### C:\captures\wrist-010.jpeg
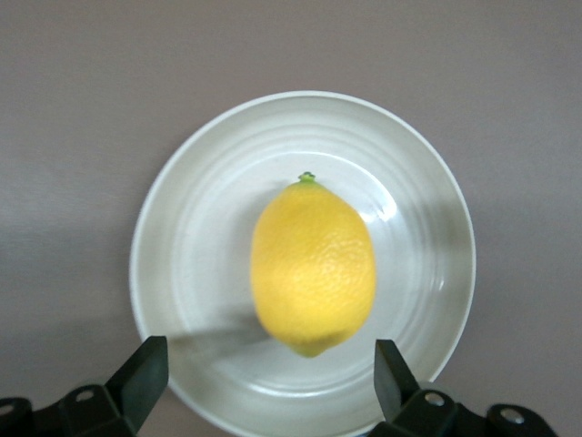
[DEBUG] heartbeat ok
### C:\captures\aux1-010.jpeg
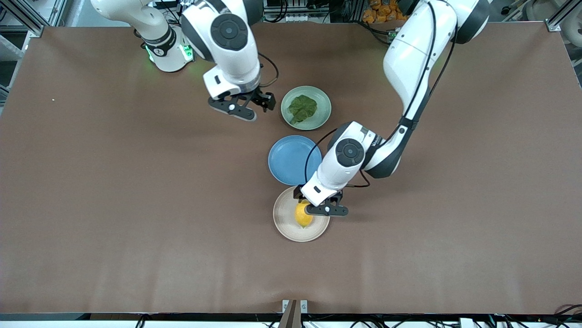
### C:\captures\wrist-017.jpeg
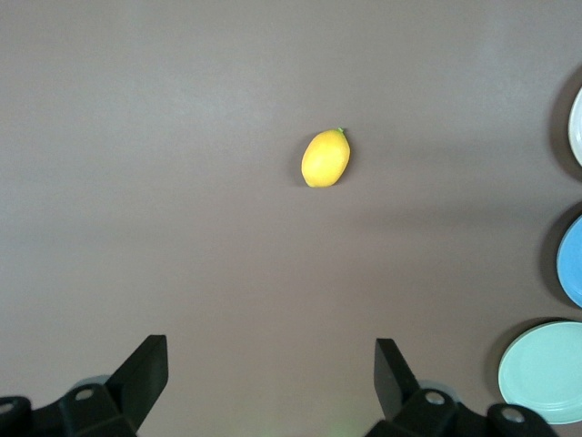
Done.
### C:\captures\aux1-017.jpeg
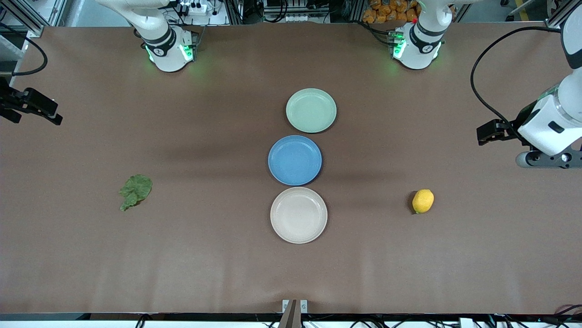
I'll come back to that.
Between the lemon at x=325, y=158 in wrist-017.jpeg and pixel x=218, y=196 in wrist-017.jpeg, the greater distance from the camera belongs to pixel x=218, y=196 in wrist-017.jpeg.
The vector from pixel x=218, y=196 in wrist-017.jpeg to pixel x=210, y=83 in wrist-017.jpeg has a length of 17.5cm.
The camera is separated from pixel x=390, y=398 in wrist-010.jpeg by 12.6cm.
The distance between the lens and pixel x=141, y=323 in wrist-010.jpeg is 17.5cm.
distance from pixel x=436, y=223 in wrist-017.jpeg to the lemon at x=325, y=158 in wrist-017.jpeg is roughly 21.2cm
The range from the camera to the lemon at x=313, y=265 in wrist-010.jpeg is 14.8cm.
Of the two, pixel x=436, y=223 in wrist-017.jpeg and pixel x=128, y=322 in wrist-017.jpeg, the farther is pixel x=128, y=322 in wrist-017.jpeg.
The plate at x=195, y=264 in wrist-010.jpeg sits 19.4cm from the camera.
